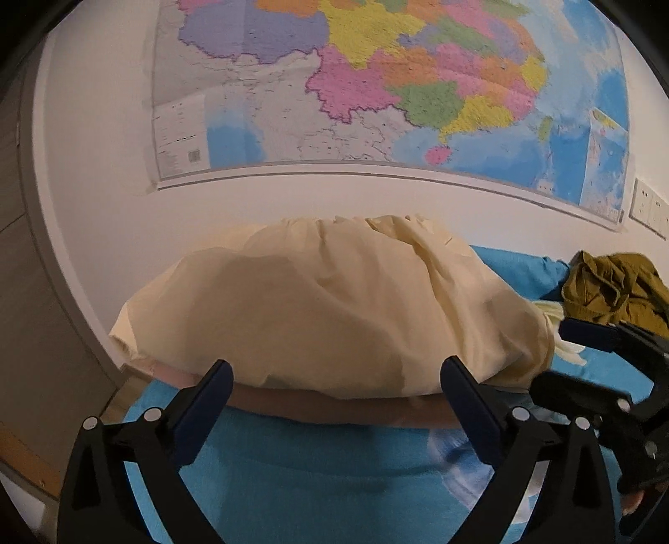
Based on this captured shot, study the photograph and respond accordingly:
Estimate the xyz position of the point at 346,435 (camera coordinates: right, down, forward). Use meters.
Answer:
(0.009, 0.112, 0.171)

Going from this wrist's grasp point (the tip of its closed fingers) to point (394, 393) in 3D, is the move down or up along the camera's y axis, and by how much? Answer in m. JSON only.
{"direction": "down", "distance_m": 0.032}

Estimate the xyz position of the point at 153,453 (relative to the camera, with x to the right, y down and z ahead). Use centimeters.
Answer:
(-4.9, 4.4, 4.5)

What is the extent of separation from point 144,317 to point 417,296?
25.1cm

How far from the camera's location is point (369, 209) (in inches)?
14.01

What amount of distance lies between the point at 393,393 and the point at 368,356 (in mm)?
30

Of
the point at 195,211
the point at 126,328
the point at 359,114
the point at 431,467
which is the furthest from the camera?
the point at 195,211

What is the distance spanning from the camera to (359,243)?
0.236 metres

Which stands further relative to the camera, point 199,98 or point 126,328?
point 199,98

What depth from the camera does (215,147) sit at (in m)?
0.332

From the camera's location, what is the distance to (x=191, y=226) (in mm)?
422

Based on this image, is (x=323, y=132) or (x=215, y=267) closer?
(x=215, y=267)

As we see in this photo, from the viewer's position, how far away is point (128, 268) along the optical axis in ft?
1.723

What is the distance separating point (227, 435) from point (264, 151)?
1.183 ft

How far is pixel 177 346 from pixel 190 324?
24 millimetres

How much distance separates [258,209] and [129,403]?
3.937ft

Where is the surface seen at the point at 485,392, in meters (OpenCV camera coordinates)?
(0.054, 0.037, 0.075)

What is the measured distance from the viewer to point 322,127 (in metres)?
0.298

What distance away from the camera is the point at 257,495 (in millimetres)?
129

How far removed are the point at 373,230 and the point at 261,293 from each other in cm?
13.2

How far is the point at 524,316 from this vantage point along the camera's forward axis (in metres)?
0.190

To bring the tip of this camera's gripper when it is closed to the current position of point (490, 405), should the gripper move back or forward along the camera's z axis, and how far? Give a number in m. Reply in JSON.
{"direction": "back", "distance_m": 0.063}

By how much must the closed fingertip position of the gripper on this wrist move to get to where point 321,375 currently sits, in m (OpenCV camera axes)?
(-0.008, 0.020, 0.024)

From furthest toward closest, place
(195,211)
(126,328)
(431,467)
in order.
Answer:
(195,211) → (126,328) → (431,467)

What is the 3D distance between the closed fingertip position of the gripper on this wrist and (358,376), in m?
0.033

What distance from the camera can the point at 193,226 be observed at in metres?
0.421

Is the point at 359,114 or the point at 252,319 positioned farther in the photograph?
the point at 359,114
